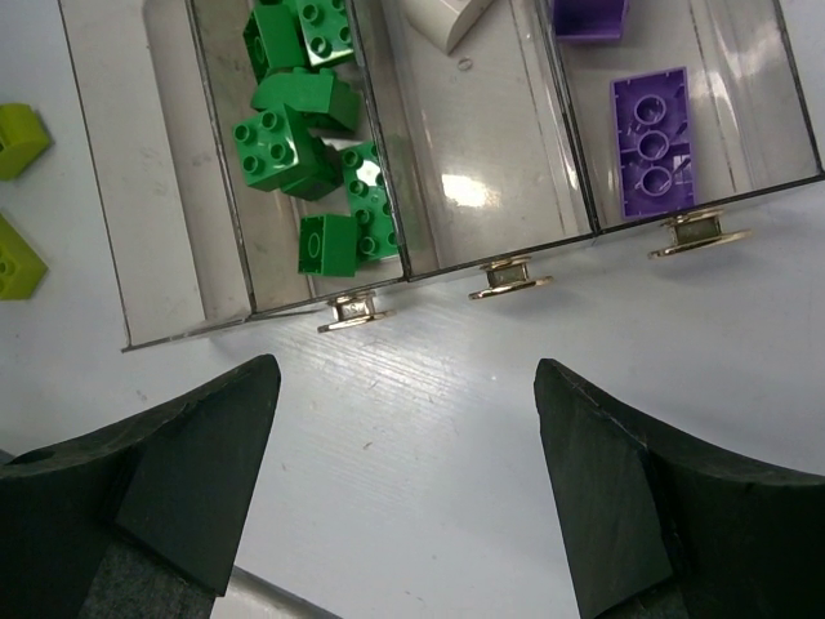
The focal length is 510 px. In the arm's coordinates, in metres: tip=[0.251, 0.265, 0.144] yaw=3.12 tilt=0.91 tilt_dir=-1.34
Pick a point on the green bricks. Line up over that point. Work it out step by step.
Green bricks: pixel (277, 147)
Going straight down, the gripper lands at: (489, 339)
Offset right in the image ≈ -0.091 m
Offset up in the image ≈ 0.094 m
Image right, in the arm's axes = (cos(yaw), sin(yaw)) = (cos(3.12), sin(3.12)) = (-1.000, 0.022)
Image up, in the arm's axes = (-sin(yaw), cos(yaw)) = (-0.022, -1.000)
Move = offset right × image right + offset up × image up = -0.091 × (-1.000, 0.022) + 0.094 × (-0.022, -1.000) = (0.089, -0.096) m
New position = tip + move = (0.251, 0.265) + (0.089, -0.096) = (0.340, 0.169) m
Length of the move = √(0.089² + (-0.096)²) = 0.131 m
Lined up before moving (within 0.02 m)? 0.131 ≥ 0.02, so no
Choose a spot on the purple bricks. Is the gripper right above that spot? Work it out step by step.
Purple bricks: pixel (651, 123)
Going straight down, the gripper lands at: (489, 339)
Offset right in the image ≈ 0.078 m
Offset up in the image ≈ 0.100 m
Image right, in the arm's axes = (cos(yaw), sin(yaw)) = (cos(3.12), sin(3.12)) = (-1.000, 0.022)
Image up, in the arm's axes = (-sin(yaw), cos(yaw)) = (-0.022, -1.000)
Move = offset right × image right + offset up × image up = 0.078 × (-1.000, 0.022) + 0.100 × (-0.022, -1.000) = (-0.080, -0.098) m
New position = tip + move = (0.251, 0.265) + (-0.080, -0.098) = (0.171, 0.167) m
Length of the move = √((-0.080)² + (-0.098)²) = 0.127 m
Lined up (within 0.02 m)? 0.127 ≥ 0.02, so no
